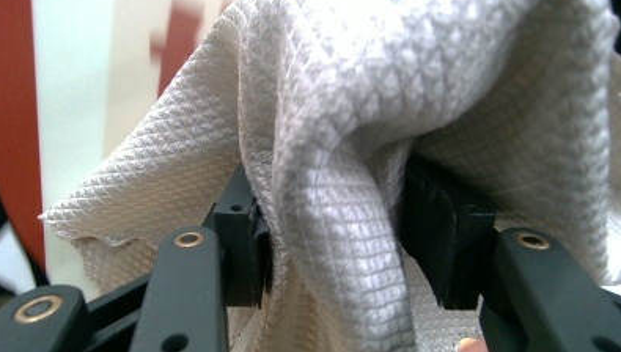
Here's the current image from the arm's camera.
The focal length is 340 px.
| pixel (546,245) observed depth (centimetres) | 6.8 |
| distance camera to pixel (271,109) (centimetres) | 7.8 |
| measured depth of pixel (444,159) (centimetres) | 9.2 |
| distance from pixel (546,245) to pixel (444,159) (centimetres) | 3.2 |
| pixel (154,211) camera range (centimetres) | 12.2 |
